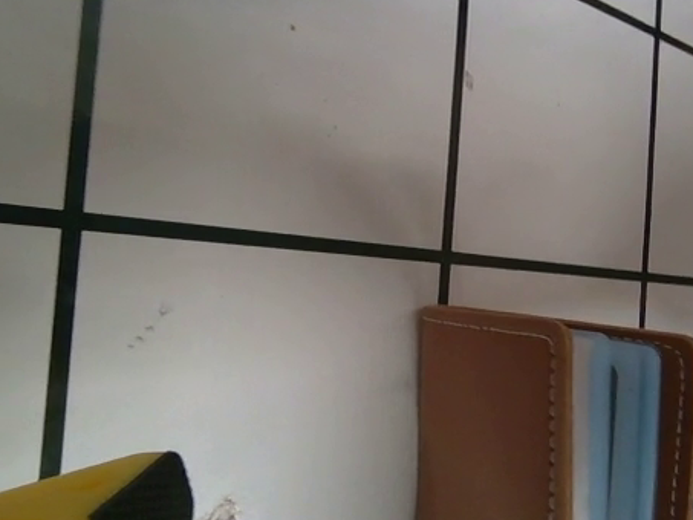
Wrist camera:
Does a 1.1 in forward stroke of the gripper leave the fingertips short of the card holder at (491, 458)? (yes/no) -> yes
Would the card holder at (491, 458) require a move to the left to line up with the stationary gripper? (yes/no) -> yes
